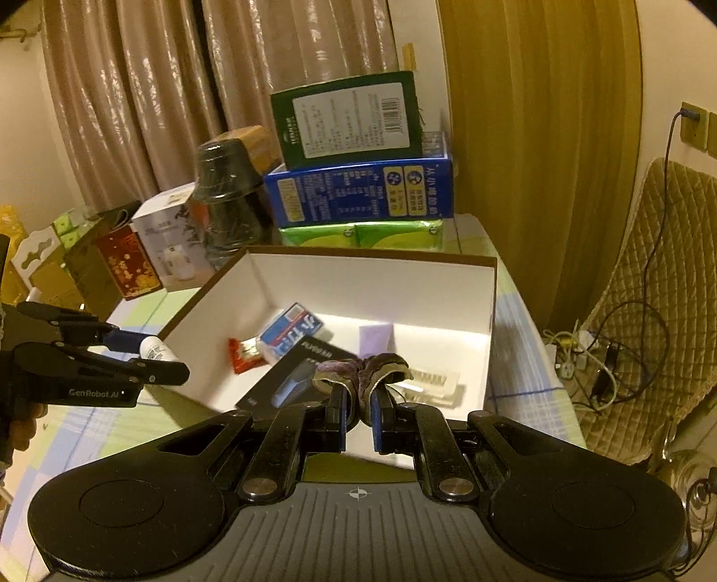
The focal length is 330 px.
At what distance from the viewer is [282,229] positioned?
0.531m

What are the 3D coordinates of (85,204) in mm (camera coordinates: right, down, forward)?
(-1598, -622, 1412)

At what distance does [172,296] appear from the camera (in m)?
0.614

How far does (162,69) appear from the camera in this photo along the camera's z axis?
103.6cm

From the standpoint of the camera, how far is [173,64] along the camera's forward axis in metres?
1.014

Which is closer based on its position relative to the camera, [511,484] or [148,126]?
[511,484]

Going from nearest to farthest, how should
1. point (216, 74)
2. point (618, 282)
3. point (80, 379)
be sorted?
point (80, 379) < point (618, 282) < point (216, 74)

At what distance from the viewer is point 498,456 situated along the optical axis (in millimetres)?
64

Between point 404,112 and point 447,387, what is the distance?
0.343 meters

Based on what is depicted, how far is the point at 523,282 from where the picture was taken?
0.795m

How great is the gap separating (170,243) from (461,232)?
556 mm

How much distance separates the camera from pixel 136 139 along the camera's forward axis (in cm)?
120.6

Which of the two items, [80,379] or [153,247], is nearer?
[80,379]

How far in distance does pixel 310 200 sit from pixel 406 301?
0.216 m

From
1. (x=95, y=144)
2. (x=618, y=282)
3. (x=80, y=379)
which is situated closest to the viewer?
(x=80, y=379)

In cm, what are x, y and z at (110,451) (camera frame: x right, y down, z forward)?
(-34.6, 19.7, 34.3)

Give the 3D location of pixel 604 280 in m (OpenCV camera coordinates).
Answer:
(0.718, -0.086, 0.781)

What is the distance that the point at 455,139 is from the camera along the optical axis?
58.2 cm

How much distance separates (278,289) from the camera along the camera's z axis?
493 millimetres

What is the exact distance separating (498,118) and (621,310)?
1.763 ft

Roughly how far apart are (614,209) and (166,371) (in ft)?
3.136

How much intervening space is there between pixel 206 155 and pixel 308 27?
107.0 centimetres

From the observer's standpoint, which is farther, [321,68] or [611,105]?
[321,68]
